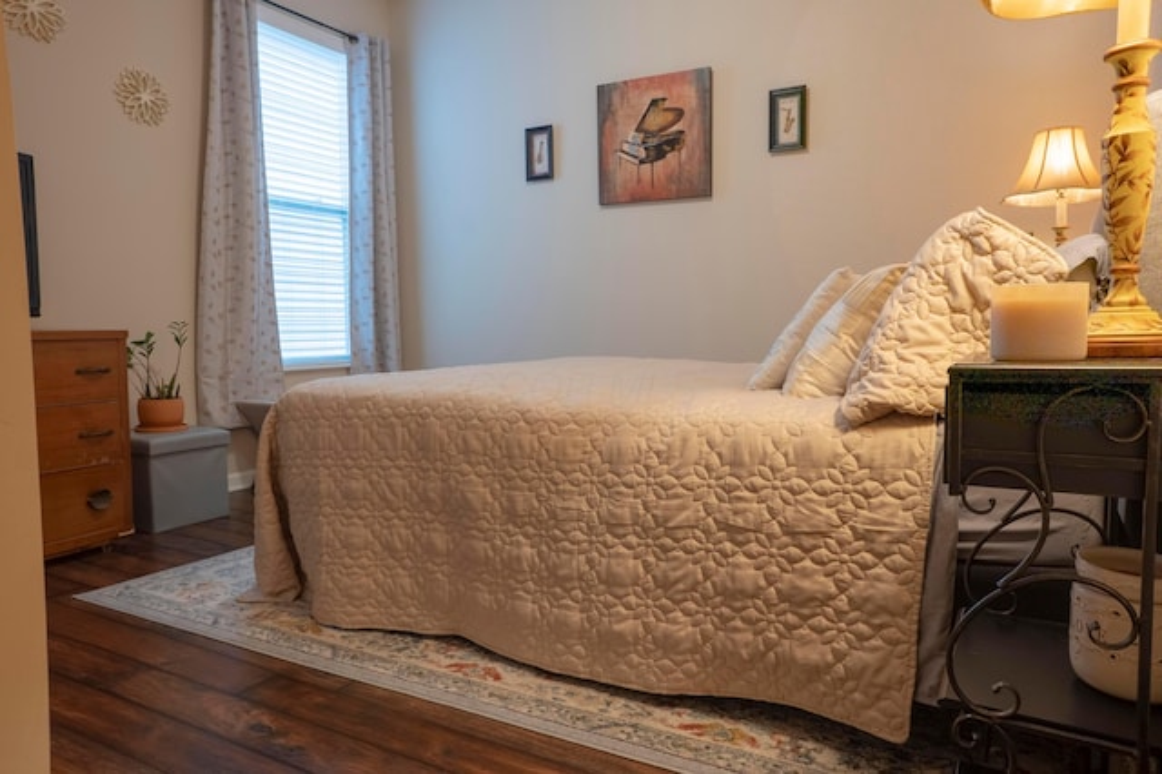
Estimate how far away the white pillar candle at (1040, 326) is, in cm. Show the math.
Edges: (990, 322), (1087, 321)
Actual span ≈ 14.1 cm
Span in pixels = √((1087 − 990)² + (322 − 321)²) = 97 px
Focal length ≈ 760 px
Depth = focal length × actual span / span in pixels = 760 × 14.1 / 97 = 110.5 cm
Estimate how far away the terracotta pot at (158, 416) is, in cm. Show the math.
Edges: (136, 414), (185, 414)
Actual span ≈ 20.0 cm
Span in pixels = 185 − 136 = 49 px
Depth = focal length × actual span / span in pixels = 760 × 20.0 / 49 = 310.2 cm
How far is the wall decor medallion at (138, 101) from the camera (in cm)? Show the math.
Edges: (141, 69), (141, 125)
Actual span ≈ 24.3 cm
Span in pixels = 125 − 69 = 56 px
Depth = focal length × actual span / span in pixels = 760 × 24.3 / 56 = 329.8 cm
